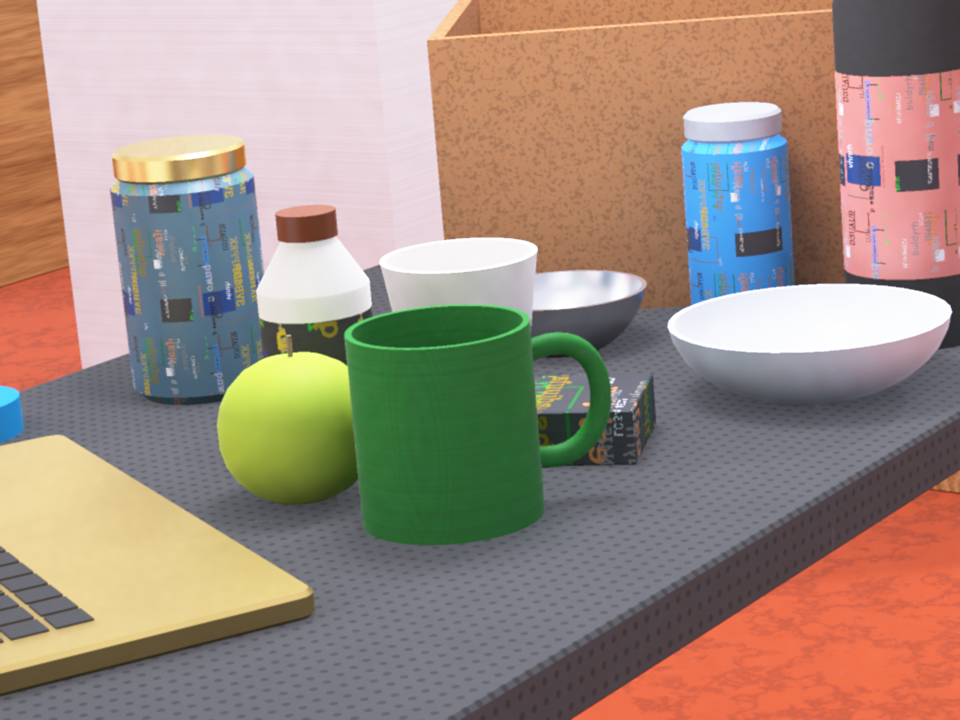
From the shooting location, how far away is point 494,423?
1.12 m

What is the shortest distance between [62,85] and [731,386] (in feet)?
6.55

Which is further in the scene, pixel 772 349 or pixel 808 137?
pixel 808 137

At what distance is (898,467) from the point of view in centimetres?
121.1

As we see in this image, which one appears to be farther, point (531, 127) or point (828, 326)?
point (531, 127)

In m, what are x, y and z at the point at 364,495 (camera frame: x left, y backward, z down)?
(0.052, -1.149, 0.061)

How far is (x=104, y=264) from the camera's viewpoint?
3.18 m

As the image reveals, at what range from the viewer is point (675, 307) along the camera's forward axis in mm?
1532

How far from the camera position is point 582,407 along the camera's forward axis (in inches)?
48.28

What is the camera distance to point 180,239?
137.2 cm

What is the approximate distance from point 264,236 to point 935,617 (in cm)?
89.6

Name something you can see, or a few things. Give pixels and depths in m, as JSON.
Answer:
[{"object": "bowl", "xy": [810, 329], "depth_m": 1.379}]

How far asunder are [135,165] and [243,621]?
40.8cm

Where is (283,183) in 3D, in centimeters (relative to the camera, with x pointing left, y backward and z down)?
(22.9, -297.5, -20.5)

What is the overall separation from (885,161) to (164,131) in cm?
180.9

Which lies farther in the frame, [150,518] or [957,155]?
[957,155]

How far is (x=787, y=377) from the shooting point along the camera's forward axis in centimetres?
125.9

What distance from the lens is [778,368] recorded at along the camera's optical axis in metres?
1.26
